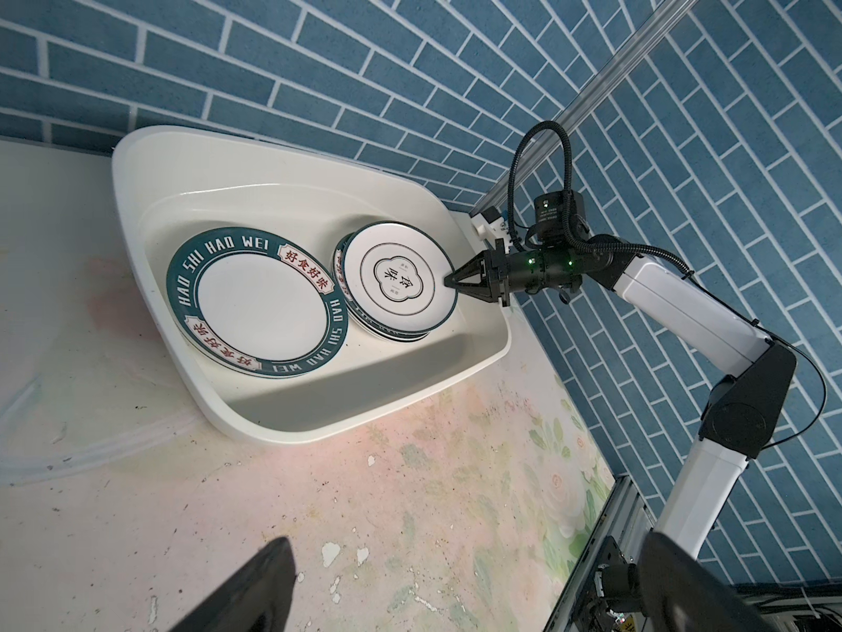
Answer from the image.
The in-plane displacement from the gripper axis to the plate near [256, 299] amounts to 23 cm to the left and 5 cm down.
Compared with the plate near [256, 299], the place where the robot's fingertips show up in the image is lower.
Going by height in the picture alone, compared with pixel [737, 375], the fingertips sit lower.
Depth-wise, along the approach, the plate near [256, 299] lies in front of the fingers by 31 cm.
